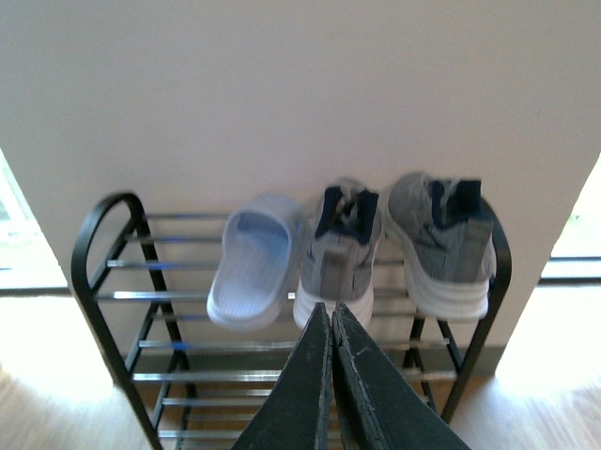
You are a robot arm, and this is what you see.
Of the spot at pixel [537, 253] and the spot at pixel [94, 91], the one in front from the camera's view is the spot at pixel [94, 91].
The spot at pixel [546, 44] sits 47.0 centimeters from the camera.
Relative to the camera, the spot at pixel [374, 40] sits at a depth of 46.2 centimeters.
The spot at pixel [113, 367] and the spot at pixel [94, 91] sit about 37.7 centimeters from each other.
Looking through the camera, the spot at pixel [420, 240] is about 39.6 centimeters away.
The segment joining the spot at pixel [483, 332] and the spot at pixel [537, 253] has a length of 29.9 centimeters.
